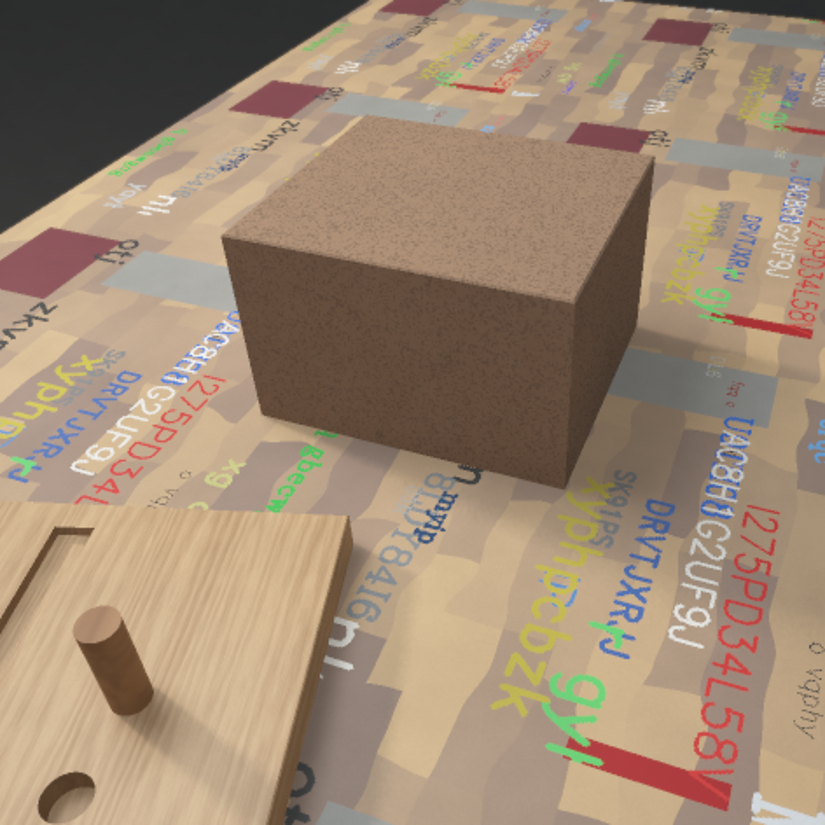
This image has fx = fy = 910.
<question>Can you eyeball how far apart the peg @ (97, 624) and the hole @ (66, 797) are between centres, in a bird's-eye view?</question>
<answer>~3 cm</answer>
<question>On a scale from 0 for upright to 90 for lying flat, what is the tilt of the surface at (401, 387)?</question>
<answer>~0°</answer>
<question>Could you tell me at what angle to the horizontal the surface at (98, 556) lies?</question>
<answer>~0°</answer>
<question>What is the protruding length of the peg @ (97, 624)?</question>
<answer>~3 cm</answer>
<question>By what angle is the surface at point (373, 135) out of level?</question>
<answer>~0°</answer>
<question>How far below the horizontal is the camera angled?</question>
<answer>~40°</answer>
